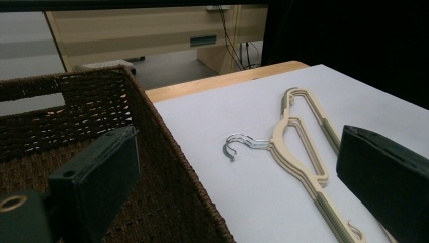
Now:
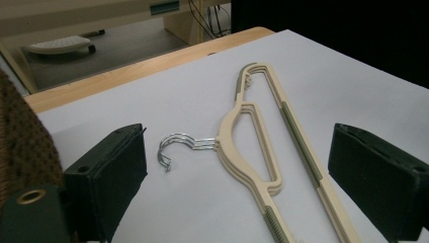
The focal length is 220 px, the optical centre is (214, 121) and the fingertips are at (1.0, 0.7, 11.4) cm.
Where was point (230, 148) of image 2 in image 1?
[283, 148]
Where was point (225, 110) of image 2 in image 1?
[274, 122]
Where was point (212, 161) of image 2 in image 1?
[268, 158]
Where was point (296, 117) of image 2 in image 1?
[336, 131]
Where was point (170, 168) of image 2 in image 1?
[234, 159]
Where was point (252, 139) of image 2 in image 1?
[299, 144]
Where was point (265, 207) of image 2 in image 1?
[316, 193]
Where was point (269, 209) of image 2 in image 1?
[320, 194]
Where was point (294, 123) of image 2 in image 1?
[335, 135]
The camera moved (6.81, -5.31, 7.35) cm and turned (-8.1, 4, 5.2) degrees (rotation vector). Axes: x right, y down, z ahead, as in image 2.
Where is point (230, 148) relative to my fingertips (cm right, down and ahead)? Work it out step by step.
Match in image 1: (283, 148)
Lens distortion: small
Without the rotation = (283, 148) rotated by (8.1, -4, -5.2) degrees = (267, 111)
Disparity in x = 267 − 230 = 37 px
Pixels from centre = 267 − 214 = 53 px
Depth = (focal length × move right − pixels from centre × move ahead) / disparity = (220 × 6.81 − 53 × 7.35) / 37 = (1498.2 − 389.55) / 37 = 1108.65 / 37 = 30.0 cm
Right of the camera = (x − centre x) × depth / focal length = (230 − 214) × 30.0 / 220 = 2.2 cm
Down from the camera = (y − centre y) × depth / focal length = (148 − 121) × 30.0 / 220 = 3.7 cm
From the fingertips = (right, down, depth) − fingertips = (2.2, 3.7, 30.0) − (1.0, 0.7, 11.4) = (1.2, 3.0, 18.6) cm
Between the fingers? no
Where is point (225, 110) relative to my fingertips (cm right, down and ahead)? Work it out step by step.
Match in image 1: (274, 122)
Lens distortion: small
Without the rotation = (274, 122) rotated by (8.1, -4, -5.2) degrees = (257, 86)
Disparity in x = 257 − 225 = 32 px
Pixels from centre = 257 − 214 = 43 px
Depth = (focal length × move right − pixels from centre × move ahead) / disparity = (220 × 6.81 − 43 × 7.35) / 32 = (1498.2 − 316.05) / 32 = 1182.15 / 32 = 36.9 cm
Right of the camera ≈ 1.7 cm
Down from the camera ≈ -1.8 cm
From the fingertips = (right, down, depth) − fingertips = (1.7, -1.8, 36.9) − (1.0, 0.7, 11.4) = (0.7, -2.5, 25.5) cm
Between the fingers? no
